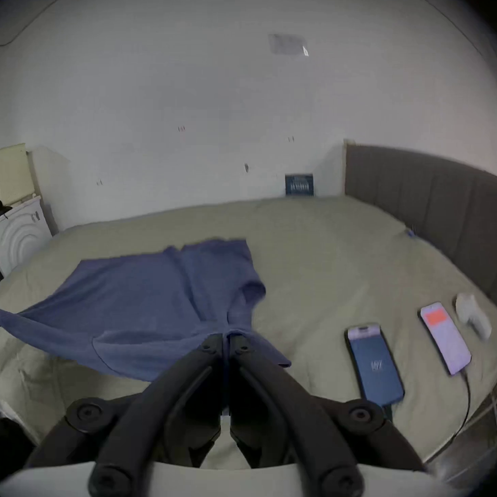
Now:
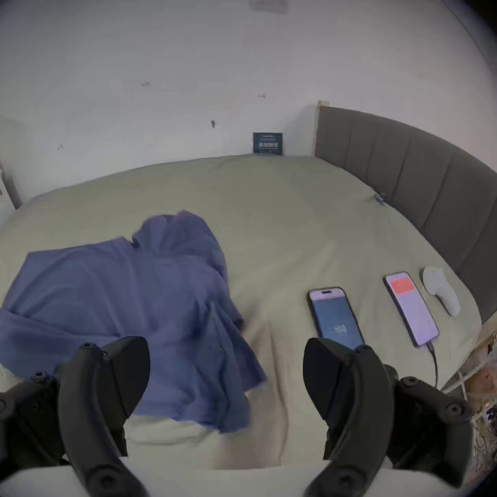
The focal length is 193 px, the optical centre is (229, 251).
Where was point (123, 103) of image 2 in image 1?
[161, 145]
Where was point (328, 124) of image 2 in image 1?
[355, 161]
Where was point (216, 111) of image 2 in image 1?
[249, 155]
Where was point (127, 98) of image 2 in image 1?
[165, 140]
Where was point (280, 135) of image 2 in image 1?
[311, 176]
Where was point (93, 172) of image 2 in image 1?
[132, 209]
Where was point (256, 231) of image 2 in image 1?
[294, 272]
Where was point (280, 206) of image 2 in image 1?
[315, 247]
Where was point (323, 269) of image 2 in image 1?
[359, 308]
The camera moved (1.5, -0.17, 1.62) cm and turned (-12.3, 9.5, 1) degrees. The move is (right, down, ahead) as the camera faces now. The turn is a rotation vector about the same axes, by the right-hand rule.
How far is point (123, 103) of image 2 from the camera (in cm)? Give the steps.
Same point in image 1: (161, 145)
Lens distortion: too large to triangulate
Depth by eye ≈ 71.7 cm
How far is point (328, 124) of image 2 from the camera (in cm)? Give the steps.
Same point in image 1: (355, 161)
Lens distortion: too large to triangulate
Depth by eye ≈ 74.9 cm
